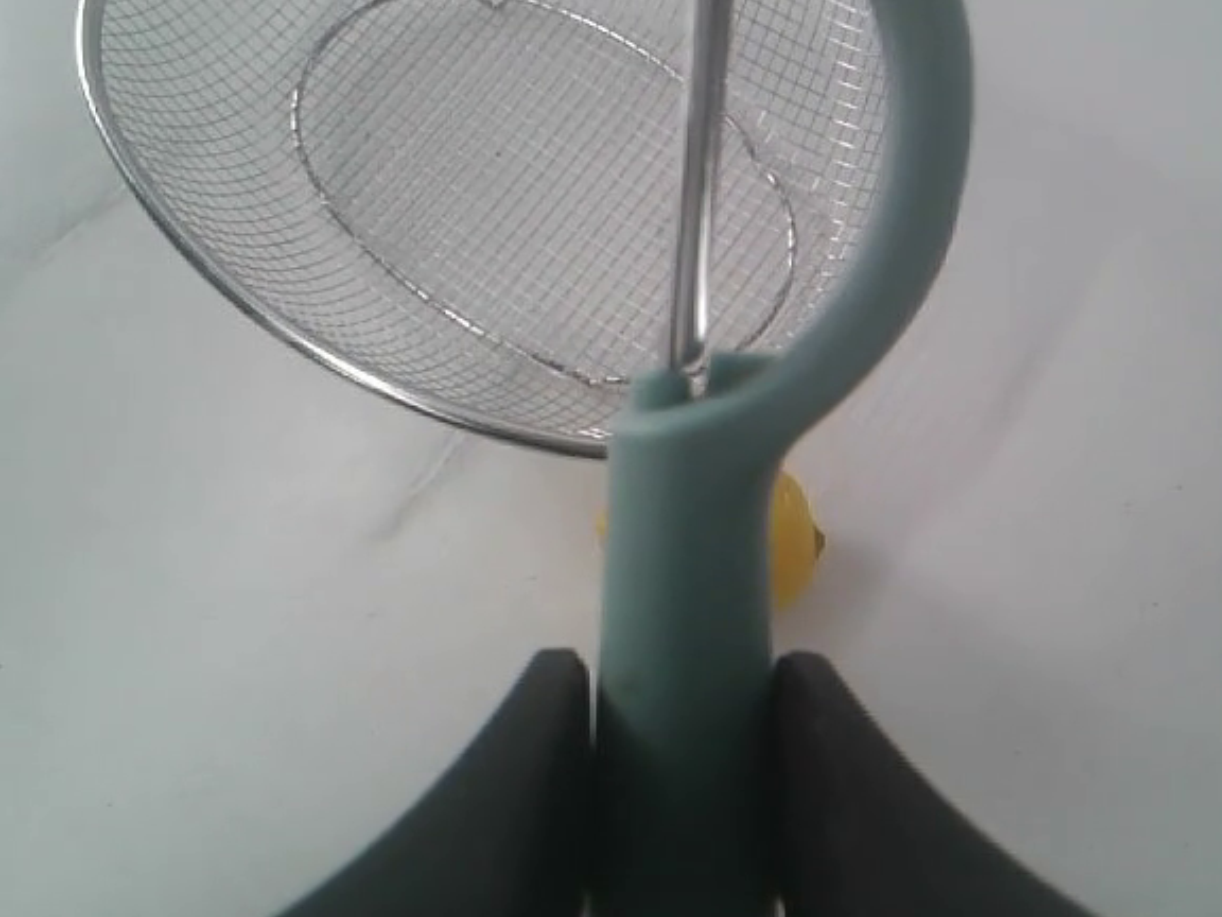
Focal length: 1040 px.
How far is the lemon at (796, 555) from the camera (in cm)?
31.5
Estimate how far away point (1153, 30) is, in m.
0.399
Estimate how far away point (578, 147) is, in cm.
40.2
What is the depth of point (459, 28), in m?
0.422
